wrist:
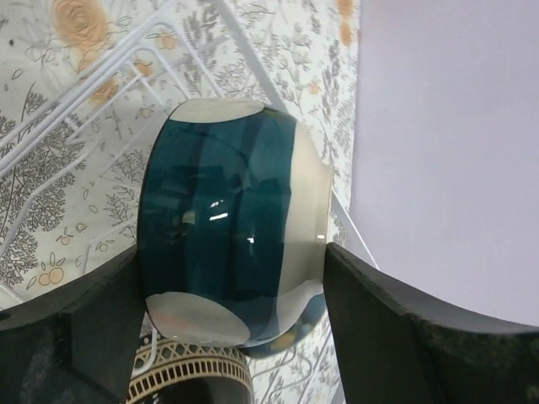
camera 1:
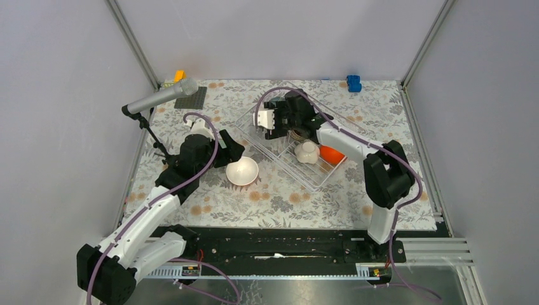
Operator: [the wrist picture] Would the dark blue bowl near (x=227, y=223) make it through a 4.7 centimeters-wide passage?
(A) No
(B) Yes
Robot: (A)
